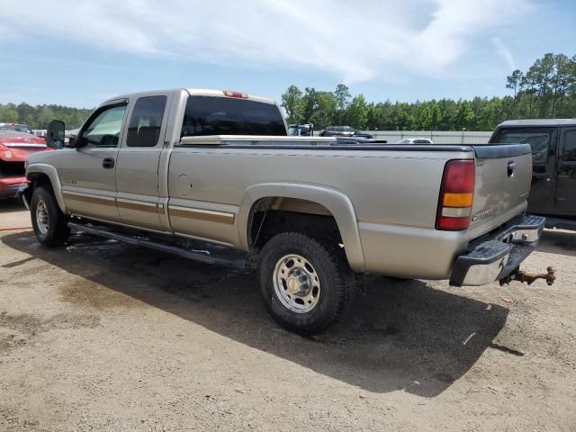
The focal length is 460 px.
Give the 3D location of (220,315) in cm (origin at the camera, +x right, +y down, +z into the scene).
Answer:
(-62, 91, 417)

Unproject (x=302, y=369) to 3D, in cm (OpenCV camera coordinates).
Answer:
(11, 109, 322)

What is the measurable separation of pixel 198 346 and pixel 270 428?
115 cm

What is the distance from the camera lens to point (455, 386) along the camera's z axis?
3.03m

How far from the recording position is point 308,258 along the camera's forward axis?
356cm

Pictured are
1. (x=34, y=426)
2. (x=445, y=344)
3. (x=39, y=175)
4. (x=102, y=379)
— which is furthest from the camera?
(x=39, y=175)

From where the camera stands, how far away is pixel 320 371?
320 centimetres

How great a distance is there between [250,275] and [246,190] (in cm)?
183

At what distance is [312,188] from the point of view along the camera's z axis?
3.39 metres

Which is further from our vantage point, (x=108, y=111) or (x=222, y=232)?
(x=108, y=111)

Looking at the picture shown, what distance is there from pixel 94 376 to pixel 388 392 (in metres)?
1.96

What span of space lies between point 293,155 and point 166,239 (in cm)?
202

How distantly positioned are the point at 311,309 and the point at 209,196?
4.46ft

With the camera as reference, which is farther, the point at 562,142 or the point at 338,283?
the point at 562,142

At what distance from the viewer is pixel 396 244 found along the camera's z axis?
3100 mm

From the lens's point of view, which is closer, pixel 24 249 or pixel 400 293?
pixel 400 293

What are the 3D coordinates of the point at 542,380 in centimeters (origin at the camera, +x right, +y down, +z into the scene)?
(173, 112, 311)

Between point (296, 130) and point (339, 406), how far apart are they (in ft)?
60.0

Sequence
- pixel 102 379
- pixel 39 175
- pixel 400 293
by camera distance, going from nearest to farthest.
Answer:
1. pixel 102 379
2. pixel 400 293
3. pixel 39 175

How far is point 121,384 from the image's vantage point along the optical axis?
2.99m

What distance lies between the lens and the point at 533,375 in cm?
316

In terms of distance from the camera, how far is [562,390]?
2.99m

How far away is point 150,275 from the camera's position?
5293 mm
